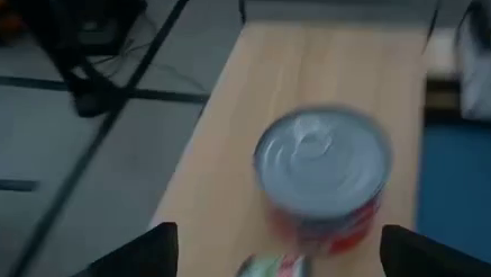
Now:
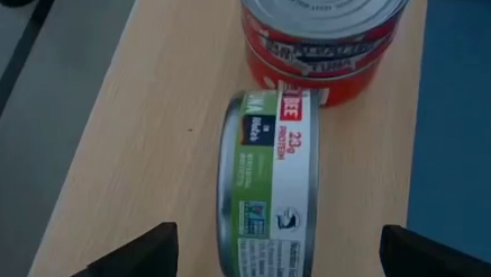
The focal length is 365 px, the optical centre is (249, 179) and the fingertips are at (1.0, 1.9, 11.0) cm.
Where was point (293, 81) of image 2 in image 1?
[299, 236]
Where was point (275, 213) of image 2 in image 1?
out of view
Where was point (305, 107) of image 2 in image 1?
out of view
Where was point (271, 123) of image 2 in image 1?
out of view
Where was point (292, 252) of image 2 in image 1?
out of view
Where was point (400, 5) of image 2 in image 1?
[378, 187]
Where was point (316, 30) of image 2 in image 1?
[313, 209]
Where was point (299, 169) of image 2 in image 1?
out of view
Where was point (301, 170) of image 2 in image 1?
out of view
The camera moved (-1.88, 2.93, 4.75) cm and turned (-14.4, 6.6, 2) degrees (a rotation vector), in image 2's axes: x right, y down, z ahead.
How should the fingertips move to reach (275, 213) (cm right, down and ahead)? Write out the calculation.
Same point in image 1: out of view, so can't triangulate
Depth ≈ 12.3 cm
Right of the camera = (x - centre x) * depth / focal length = (275 - 249) * 12.3 / 365 = 0.9 cm
Down from the camera = (y - centre y) * depth / focal length = (213 - 179) * 12.3 / 365 = 1.1 cm
From the fingertips = (right, down, depth) - fingertips = (0.9, 1.1, 12.3) - (1.0, 1.9, 11.0) = (-0.1, -0.8, 1.3) cm
Between the fingers? no
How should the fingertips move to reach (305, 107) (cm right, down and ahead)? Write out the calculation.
Same point in image 1: out of view, so can't triangulate
Depth ≈ 13.4 cm
Right of the camera = (x - centre x) * depth / focal length = (305 - 249) * 13.4 / 365 = 2.1 cm
Down from the camera = (y - centre y) * depth / focal length = (107 - 179) * 13.4 / 365 = -2.6 cm
From the fingertips = (right, down, depth) - fingertips = (2.1, -2.6, 13.4) - (1.0, 1.9, 11.0) = (1.1, -4.5, 2.4) cm
Between the fingers? no
